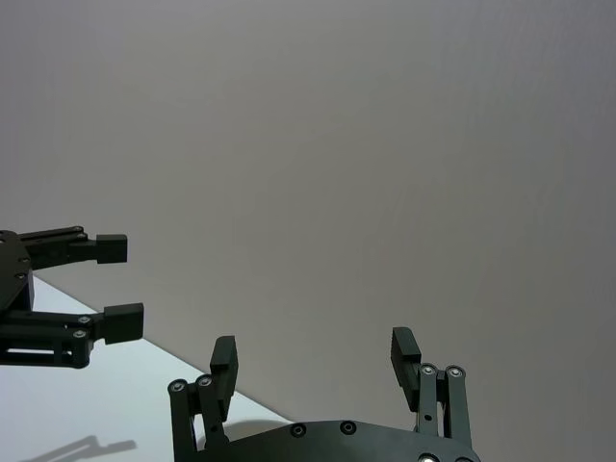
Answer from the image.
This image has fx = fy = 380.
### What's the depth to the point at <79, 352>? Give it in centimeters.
16.9 centimeters

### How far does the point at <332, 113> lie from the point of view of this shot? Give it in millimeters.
349 millimeters

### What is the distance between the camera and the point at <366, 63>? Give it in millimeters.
329 millimeters

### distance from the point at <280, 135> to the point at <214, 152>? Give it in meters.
0.089 meters

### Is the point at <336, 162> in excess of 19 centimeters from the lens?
yep

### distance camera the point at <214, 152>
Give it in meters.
0.422 meters

